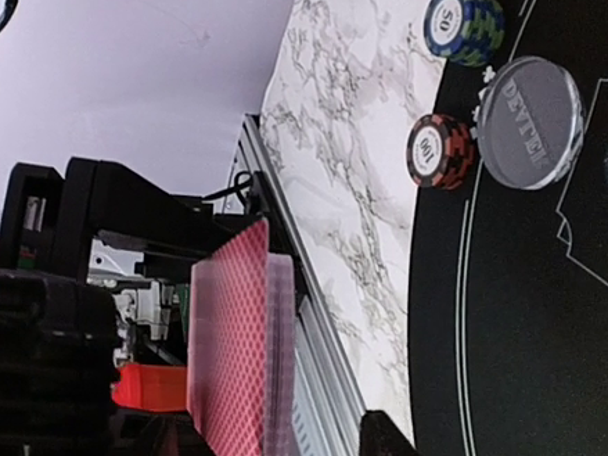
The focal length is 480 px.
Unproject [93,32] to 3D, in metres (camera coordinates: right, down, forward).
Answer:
(-0.265, -0.246, 0.529)

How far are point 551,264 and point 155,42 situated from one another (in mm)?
538

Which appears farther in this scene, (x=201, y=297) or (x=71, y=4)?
(x=71, y=4)

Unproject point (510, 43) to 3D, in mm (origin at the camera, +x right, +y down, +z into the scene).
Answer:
(104, -89, 211)

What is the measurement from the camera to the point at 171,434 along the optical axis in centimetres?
8.9

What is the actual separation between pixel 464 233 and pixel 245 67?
459 millimetres

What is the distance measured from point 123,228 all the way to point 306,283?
1.012 ft

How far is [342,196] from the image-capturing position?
1.252 feet

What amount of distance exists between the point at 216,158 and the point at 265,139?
163 millimetres

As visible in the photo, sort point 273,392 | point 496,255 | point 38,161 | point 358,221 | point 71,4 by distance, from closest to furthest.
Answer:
point 273,392, point 496,255, point 358,221, point 71,4, point 38,161

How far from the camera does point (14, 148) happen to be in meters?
0.613

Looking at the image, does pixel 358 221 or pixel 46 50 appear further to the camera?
pixel 46 50

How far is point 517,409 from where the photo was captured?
0.199m

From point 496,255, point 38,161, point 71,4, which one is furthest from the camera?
point 38,161

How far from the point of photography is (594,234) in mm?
169

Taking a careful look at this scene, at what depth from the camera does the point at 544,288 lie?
19.2 centimetres

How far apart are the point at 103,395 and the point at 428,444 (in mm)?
241

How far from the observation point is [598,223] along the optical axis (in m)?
0.168

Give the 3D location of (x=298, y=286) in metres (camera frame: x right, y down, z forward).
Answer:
(-0.005, 0.056, 0.456)

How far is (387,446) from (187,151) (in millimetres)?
654

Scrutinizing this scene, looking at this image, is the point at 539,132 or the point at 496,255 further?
the point at 496,255

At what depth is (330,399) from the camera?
1.243 feet

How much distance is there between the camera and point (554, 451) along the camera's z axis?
6.86 inches
